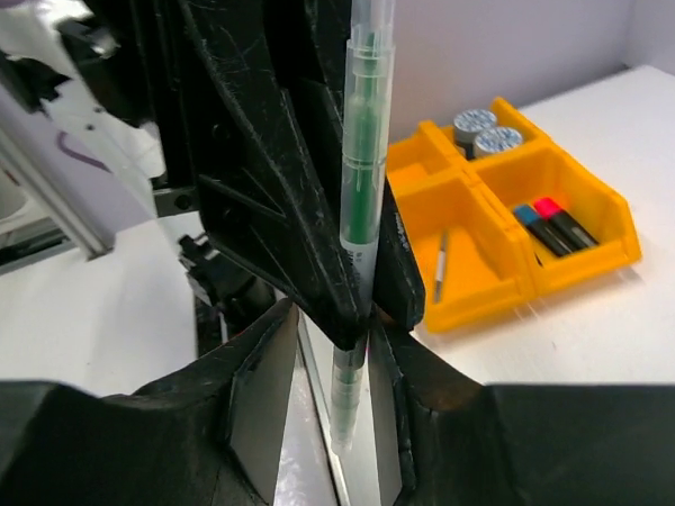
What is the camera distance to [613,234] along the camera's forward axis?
0.47 m

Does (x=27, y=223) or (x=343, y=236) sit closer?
(x=343, y=236)

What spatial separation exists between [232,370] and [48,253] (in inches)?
34.21

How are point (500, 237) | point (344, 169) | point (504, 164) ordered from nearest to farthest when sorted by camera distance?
point (344, 169), point (500, 237), point (504, 164)

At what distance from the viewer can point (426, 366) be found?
89 millimetres

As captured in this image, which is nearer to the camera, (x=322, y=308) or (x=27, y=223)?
(x=322, y=308)

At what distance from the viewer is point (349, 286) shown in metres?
0.11

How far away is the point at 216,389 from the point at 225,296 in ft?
1.39

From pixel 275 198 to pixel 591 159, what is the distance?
2.103 ft

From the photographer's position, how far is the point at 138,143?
438 millimetres

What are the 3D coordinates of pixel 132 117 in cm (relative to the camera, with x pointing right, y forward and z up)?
(-11.7, 25.1, 7.7)

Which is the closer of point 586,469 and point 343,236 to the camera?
point 586,469

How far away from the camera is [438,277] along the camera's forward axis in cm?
53.1

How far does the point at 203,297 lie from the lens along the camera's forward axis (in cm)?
48.9

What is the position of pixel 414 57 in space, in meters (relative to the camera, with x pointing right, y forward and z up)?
(0.125, 0.709, 0.316)

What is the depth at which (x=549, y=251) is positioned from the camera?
0.52 metres

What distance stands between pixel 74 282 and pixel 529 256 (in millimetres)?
676

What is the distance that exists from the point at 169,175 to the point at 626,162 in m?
0.65

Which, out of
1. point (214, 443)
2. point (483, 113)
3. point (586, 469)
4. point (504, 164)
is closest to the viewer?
point (586, 469)

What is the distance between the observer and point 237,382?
0.261 feet

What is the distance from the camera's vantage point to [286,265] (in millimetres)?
138

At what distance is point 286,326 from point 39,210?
3.265ft

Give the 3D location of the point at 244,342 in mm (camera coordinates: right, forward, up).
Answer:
(-22, 103, -21)
